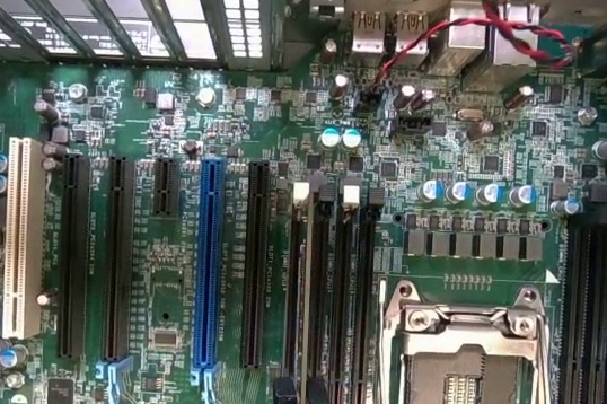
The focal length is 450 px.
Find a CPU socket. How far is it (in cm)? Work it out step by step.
Position in the image: (473, 379)
Opposite edges: (379, 370), (548, 378)
Size in the image = √((548 - 379)² + (378 - 370)²) = 169 px
Physical size ≈ 7.5 cm
Distance from the camera = focal length × physical size / size in the image = 450 × 7.5 / 169 = 20.0 cm
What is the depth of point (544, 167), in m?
0.198
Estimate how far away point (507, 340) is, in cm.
19.2
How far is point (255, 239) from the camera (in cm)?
19.3
